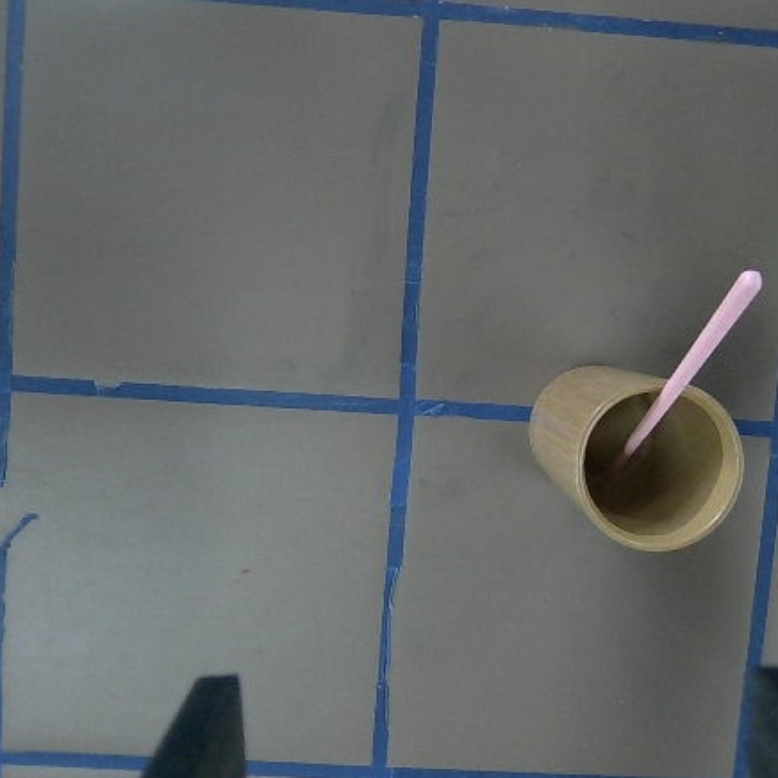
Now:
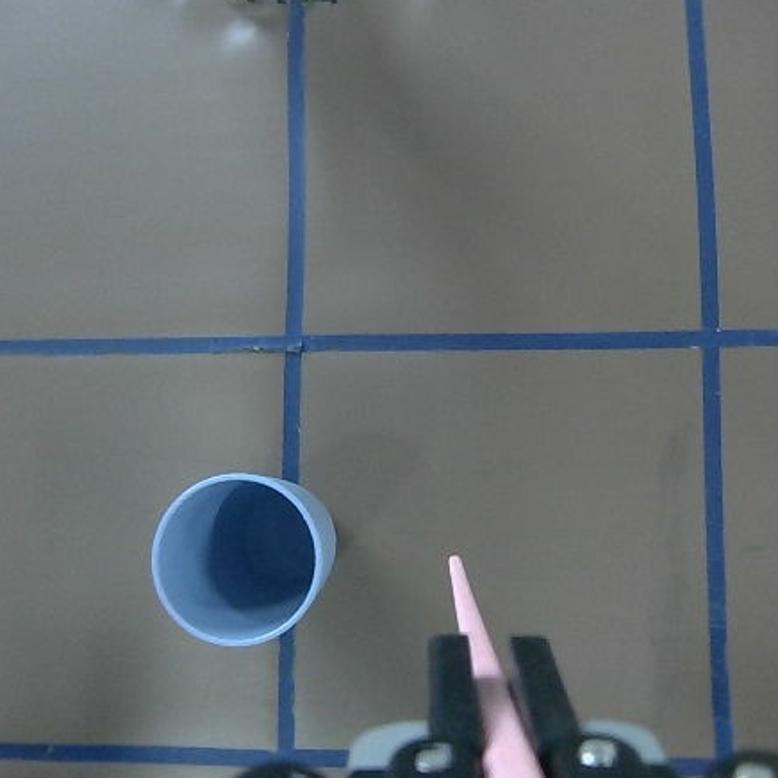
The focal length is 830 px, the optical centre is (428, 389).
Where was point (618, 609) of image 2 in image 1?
[324, 262]
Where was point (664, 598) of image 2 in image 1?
[367, 255]
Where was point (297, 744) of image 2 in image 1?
[14, 371]
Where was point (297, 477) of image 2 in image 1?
[20, 116]
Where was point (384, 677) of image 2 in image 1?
[102, 313]
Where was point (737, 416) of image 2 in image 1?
[449, 88]
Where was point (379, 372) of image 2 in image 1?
[105, 15]
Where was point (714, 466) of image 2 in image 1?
[423, 135]
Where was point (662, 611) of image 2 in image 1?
[364, 266]
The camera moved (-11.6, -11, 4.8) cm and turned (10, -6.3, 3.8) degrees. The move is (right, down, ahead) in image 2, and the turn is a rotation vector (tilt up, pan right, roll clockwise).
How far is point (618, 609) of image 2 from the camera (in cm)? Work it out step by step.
Match in image 1: (324, 262)
Lens distortion: small
With the camera's turn undone = (324, 262) rotated by (-10, 6.3, -3.8) degrees = (413, 412)
Disparity in x = 413 - 618 = -205 px
Pixels from centre = 413 - 428 = -15 px
Depth = (focal length · move right - pixels from centre · move ahead) / disparity = (830 · (-11.6) - (-15) · 4.8) / (-205) = (-9628 - (-72)) / (-205) = -9556 / (-205) = 46.6 cm
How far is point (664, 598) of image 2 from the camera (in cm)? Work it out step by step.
Match in image 1: (367, 255)
Lens distortion: small
With the camera's turn undone = (367, 255) rotated by (-10, 6.3, -3.8) degrees = (455, 402)
Disparity in x = 455 - 664 = -209 px
Pixels from centre = 455 - 428 = 27 px
Depth = (focal length · move right - pixels from centre · move ahead) / disparity = (830 · (-11.6) - 27 · 4.8) / (-209) = (-9628 - 129.6) / (-209) = -9757.6 / (-209) = 46.7 cm
